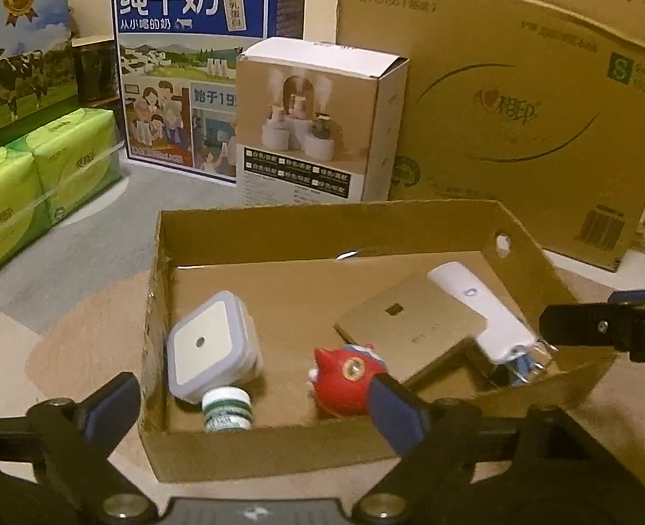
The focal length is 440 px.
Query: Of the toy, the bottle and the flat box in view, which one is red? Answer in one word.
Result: Toy
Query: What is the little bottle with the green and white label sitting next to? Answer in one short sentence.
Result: It is next to the white, rounded-square container.
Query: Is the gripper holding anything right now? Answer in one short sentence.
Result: No, the gripper isn't holding anything.
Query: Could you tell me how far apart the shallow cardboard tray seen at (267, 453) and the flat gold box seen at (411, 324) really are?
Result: Approximately 0.151 m
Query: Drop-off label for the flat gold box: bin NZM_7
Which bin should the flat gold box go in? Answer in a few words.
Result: Bin NZM_7
